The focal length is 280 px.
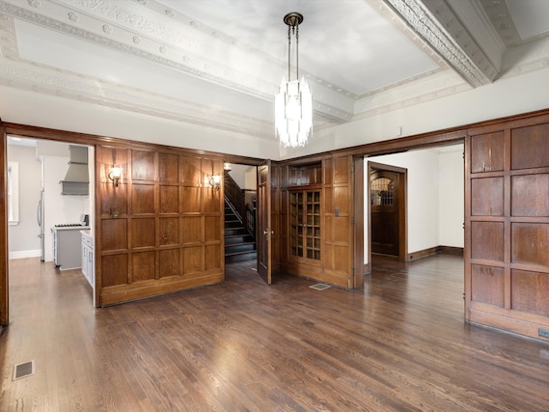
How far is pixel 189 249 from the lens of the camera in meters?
5.17

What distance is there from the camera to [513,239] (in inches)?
127

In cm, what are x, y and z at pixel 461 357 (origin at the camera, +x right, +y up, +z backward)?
(182, -147, -274)

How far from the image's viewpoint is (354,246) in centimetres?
498

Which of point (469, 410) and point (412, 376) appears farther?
point (412, 376)

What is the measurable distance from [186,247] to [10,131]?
285cm

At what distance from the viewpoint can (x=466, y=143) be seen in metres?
3.58

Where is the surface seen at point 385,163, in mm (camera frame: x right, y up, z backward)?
(2603, 997, -6615)

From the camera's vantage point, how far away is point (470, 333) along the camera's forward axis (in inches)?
128

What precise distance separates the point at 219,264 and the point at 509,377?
4.41 m

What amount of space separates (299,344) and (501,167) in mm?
3086

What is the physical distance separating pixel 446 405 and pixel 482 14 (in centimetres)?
342

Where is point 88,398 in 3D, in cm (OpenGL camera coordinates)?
(-144, -148, -222)

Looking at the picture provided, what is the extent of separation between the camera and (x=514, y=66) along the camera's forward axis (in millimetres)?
3250

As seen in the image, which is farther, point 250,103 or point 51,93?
point 250,103

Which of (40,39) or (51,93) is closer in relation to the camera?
(40,39)

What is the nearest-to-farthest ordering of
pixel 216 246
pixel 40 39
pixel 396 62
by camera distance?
1. pixel 40 39
2. pixel 396 62
3. pixel 216 246

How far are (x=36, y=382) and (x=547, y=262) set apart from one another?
505 cm

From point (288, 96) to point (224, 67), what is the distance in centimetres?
97

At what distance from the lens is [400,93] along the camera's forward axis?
13.9 ft

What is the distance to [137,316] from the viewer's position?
3855mm

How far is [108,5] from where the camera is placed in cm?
237

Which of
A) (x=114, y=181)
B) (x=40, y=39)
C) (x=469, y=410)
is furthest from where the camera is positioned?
(x=114, y=181)
